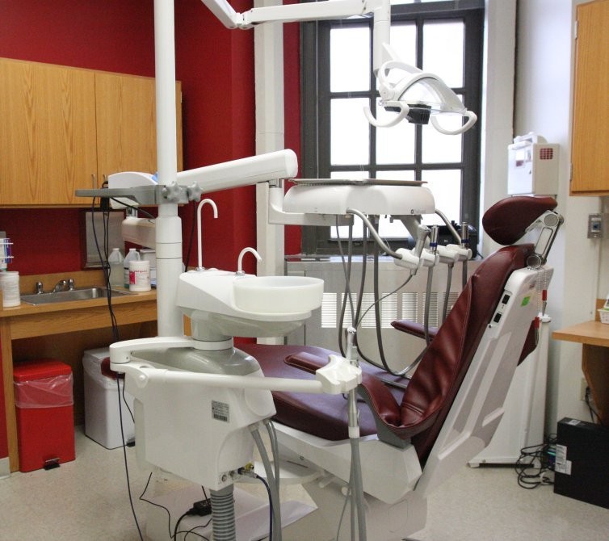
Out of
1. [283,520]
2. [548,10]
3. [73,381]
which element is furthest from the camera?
[73,381]

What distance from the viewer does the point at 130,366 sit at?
148 centimetres

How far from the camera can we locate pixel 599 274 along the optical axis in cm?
279

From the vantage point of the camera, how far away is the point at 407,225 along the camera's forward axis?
1881 millimetres

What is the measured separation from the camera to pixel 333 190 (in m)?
1.74

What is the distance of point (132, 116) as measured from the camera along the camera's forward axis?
11.0ft

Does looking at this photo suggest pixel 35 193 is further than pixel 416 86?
Yes

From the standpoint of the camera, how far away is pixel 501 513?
244cm

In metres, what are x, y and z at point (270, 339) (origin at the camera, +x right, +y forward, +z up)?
(-0.20, 3.52, -0.41)

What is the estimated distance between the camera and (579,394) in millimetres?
2832

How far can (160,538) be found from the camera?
2158mm

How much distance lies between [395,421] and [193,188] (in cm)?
81

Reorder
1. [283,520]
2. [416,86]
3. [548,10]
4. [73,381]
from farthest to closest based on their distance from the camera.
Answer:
[73,381]
[548,10]
[283,520]
[416,86]

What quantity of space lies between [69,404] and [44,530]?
0.73m

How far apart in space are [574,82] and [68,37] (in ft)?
8.92

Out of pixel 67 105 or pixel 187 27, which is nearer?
pixel 67 105

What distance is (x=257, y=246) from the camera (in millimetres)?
3516

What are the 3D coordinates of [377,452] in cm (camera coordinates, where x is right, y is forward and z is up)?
(20, 164, -50)

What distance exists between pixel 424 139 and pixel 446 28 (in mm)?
659

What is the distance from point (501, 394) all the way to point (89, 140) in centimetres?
247

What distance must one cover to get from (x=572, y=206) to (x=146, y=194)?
2.11 m

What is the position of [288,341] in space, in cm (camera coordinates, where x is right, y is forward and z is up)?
(-9, 348, -41)
